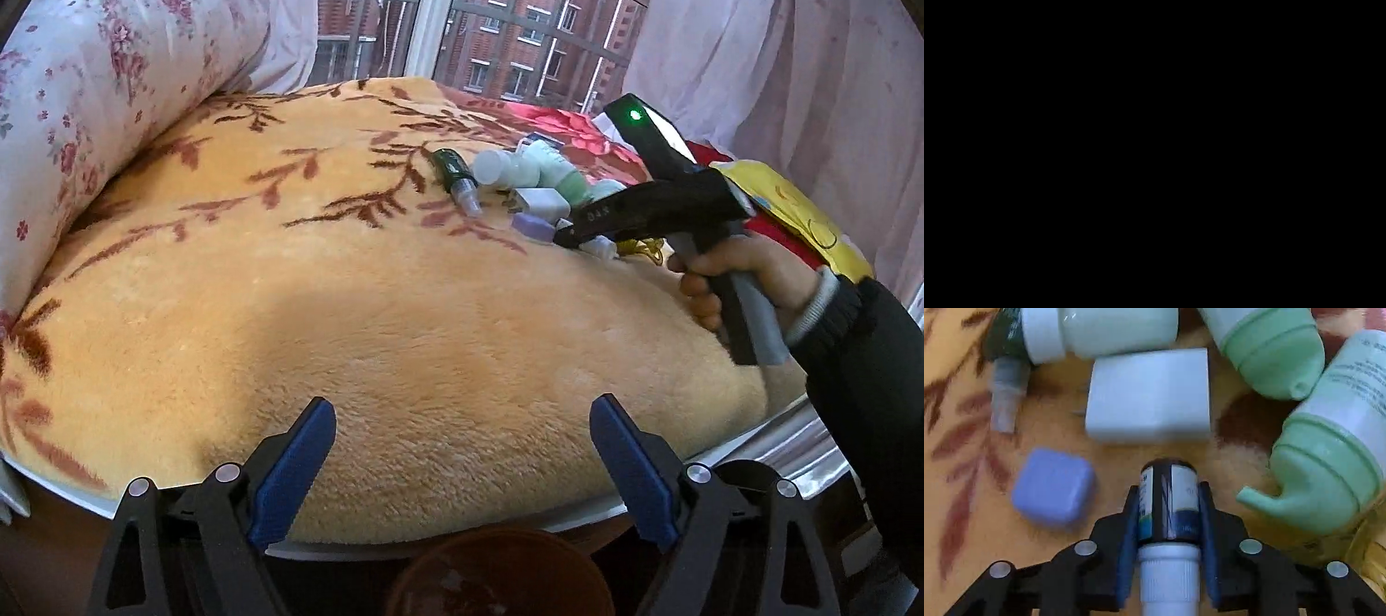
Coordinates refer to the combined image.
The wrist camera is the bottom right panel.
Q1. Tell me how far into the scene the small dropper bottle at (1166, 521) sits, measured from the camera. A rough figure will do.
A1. Roughly 9 cm.

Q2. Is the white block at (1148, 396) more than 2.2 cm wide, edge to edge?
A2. Yes.

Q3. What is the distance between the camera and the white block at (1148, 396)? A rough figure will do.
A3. Roughly 11 cm.

